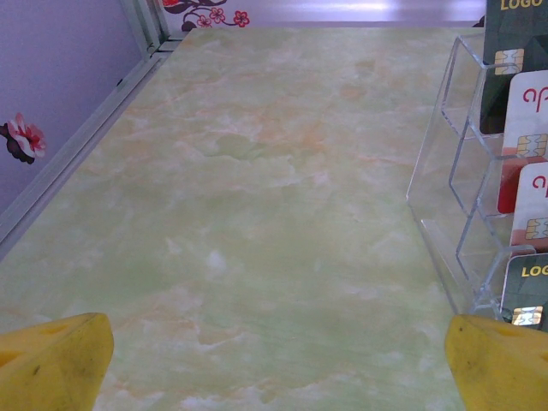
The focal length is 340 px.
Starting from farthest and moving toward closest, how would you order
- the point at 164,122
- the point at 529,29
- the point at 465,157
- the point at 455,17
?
the point at 455,17, the point at 164,122, the point at 465,157, the point at 529,29

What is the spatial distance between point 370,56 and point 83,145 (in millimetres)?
279

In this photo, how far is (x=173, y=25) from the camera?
1.452ft

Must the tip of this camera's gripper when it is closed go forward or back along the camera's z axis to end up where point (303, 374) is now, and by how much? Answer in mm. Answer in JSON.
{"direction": "forward", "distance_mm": 53}

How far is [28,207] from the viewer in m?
0.248

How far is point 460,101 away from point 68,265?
0.303 m

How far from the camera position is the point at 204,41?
38.0cm

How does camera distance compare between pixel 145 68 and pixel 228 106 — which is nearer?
pixel 228 106

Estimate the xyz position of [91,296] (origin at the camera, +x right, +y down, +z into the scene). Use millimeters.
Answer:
(-100, 50, 182)

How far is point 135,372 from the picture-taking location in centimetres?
15.4

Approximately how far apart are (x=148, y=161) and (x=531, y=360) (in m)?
0.244

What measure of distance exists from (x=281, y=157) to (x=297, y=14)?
252 millimetres

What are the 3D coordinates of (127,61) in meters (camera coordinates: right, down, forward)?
(-0.183, -0.179, 0.415)

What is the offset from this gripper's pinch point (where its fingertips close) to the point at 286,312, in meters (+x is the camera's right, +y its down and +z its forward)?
(0.005, 0.024, 0.072)

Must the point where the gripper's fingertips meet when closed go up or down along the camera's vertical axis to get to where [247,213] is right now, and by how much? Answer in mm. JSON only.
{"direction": "up", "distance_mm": 25}

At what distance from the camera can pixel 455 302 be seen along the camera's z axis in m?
0.163

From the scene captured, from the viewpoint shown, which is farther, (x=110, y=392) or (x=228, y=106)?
(x=228, y=106)

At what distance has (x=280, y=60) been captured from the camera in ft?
1.104

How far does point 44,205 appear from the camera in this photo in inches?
9.47

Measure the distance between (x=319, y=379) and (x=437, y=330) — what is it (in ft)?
0.195

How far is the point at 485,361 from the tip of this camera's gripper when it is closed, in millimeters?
52

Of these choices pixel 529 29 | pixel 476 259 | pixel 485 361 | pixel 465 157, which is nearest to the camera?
pixel 485 361

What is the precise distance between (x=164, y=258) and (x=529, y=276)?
173mm

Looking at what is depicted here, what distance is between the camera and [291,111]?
27.7 cm

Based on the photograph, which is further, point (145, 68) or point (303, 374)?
point (145, 68)

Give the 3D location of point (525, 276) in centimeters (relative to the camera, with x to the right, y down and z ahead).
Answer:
(9.4, 2.7, 12.4)

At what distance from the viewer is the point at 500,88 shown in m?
0.131
